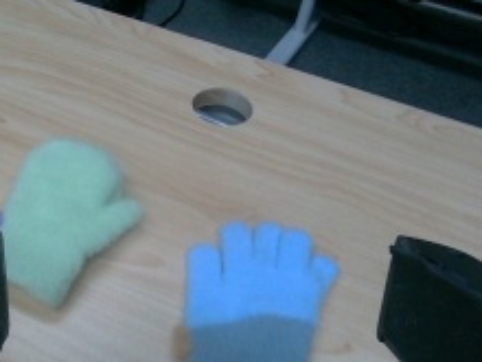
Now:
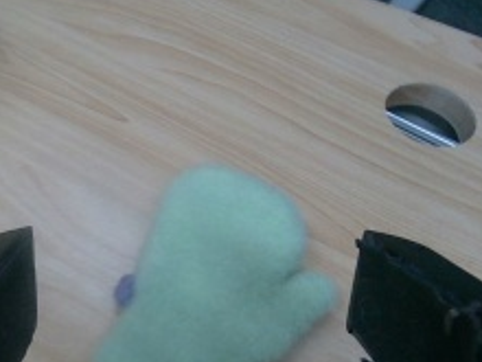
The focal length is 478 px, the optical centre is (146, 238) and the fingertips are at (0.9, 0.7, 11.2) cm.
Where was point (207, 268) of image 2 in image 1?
[52, 199]
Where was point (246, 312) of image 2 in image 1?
[78, 223]
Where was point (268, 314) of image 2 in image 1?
[93, 224]
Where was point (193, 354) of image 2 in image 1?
[41, 249]
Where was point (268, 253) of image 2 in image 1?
[93, 186]
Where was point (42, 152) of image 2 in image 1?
out of view
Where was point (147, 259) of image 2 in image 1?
[12, 198]
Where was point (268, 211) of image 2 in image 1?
[93, 161]
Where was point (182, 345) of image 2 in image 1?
[34, 245]
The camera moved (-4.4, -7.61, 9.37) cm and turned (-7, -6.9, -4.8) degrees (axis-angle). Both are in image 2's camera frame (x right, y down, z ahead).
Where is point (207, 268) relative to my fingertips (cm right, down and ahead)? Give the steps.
Same point in image 1: (52, 199)
Lens distortion: small
Without the rotation = (52, 199) rotated by (7, 6.9, 4.8) degrees = (116, 135)
Shift in y = 135 - 268 = -133 px
Pixels from centre = 135 - 238 = -103 px
Depth = (focal length · move down - pixels from centre · move ahead) / shift = (478 · (-7.61) - (-103) · 9.37) / (-133) = (-3637.58 - (-965.11)) / (-133) = -2672.47 / (-133) = 20.1 cm
Right of the camera = (x - centre x) · depth / focal length = (207 - 146) · 20.1 / 478 = 2.6 cm
Down from the camera = (y - centre y) · depth / focal length = (268 - 238) · 20.1 / 478 = 1.3 cm
From the fingertips = (right, down, depth) - fingertips = (2.6, 1.3, 20.1) - (0.9, 0.7, 11.2) = (1.7, 0.6, 8.9) cm
Between the fingers? no
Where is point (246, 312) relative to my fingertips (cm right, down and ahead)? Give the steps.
Same point in image 1: (78, 223)
Lens distortion: small
Without the rotation = (78, 223) rotated by (7, 6.9, 4.8) degrees = (140, 161)
Shift in y = 161 - 312 = -151 px
Pixels from centre = 161 - 238 = -77 px
Depth = (focal length · move down - pixels from centre · move ahead) / shift = (478 · (-7.61) - (-77) · 9.37) / (-151) = (-3637.58 - (-721.49)) / (-151) = -2916.09 / (-151) = 19.3 cm
Right of the camera = (x - centre x) · depth / focal length = (246 - 146) · 19.3 / 478 = 4.0 cm
Down from the camera = (y - centre y) · depth / focal length = (312 - 238) · 19.3 / 478 = 3.0 cm
From the fingertips = (right, down, depth) - fingertips = (4.0, 3.0, 19.3) - (0.9, 0.7, 11.2) = (3.1, 2.3, 8.1) cm
Between the fingers? no
